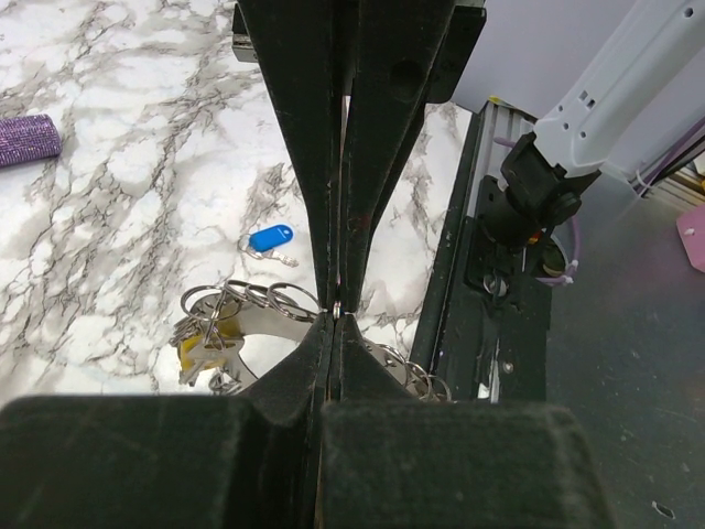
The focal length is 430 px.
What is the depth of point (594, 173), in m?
0.423
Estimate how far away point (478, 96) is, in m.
0.737
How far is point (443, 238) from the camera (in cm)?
52.4
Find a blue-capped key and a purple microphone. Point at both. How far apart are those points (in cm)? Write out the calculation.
Blue-capped key: pixel (280, 234), depth ≈ 44.4 cm
Purple microphone: pixel (30, 138), depth ≈ 38.0 cm
Gap in the image plane ≈ 22.8 cm
Depth gap = 44.4 - 38.0 = 6.4 cm
Distance = sqrt(gap in the image plane^2 + depth gap^2) = sqrt(22.8^2 + 6.4^2) = 23.7 cm
